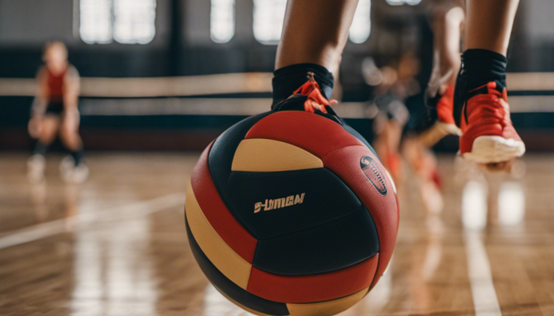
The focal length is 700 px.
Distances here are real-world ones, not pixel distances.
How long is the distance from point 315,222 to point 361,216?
115 millimetres

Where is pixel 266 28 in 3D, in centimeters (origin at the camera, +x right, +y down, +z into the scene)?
(-22, -288, 1561)

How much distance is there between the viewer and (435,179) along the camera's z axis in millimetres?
4496

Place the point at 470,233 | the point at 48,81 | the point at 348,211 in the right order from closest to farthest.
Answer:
1. the point at 348,211
2. the point at 470,233
3. the point at 48,81

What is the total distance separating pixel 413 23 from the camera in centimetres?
1440

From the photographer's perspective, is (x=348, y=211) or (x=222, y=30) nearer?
(x=348, y=211)

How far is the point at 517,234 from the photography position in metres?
3.37

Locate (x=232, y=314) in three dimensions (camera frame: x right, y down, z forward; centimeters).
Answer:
(-11, 39, 176)

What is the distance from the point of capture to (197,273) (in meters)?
2.37

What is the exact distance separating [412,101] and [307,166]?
4.93 m

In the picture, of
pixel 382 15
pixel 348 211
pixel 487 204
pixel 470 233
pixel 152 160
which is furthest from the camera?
pixel 382 15

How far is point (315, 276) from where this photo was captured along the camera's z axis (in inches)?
57.4

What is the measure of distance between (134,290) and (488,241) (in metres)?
1.77

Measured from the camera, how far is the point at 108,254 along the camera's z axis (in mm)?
2780

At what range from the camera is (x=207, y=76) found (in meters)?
15.3

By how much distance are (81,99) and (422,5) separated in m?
7.54

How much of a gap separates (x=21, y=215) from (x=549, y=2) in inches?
512

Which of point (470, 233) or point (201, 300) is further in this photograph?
point (470, 233)

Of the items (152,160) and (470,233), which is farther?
(152,160)

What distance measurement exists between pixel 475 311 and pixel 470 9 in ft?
2.51

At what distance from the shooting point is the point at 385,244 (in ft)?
5.04

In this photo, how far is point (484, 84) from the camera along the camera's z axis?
64.5 inches

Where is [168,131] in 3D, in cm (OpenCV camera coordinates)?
(-210, -51, 1384)
